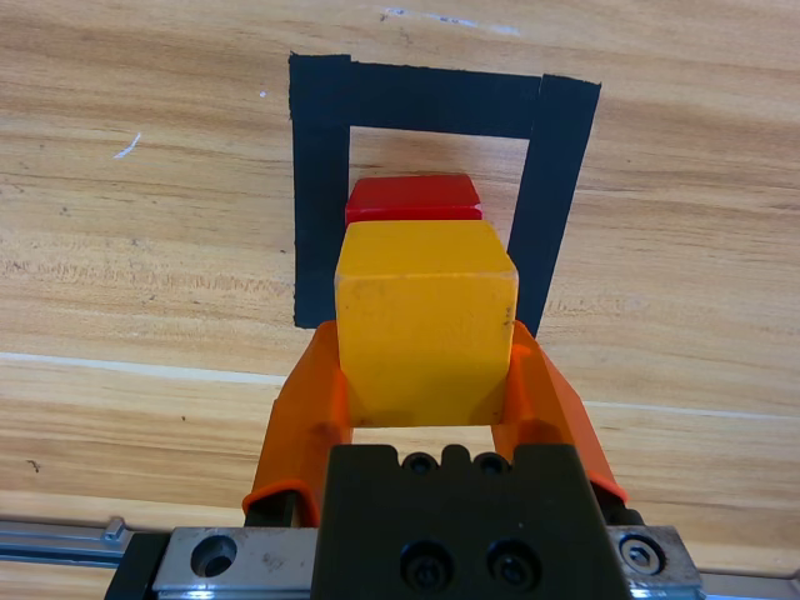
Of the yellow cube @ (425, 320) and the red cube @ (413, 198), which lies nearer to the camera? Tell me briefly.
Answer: The yellow cube is nearer the lens.
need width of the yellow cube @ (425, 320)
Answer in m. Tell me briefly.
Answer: About 0.039m, judging by the image.
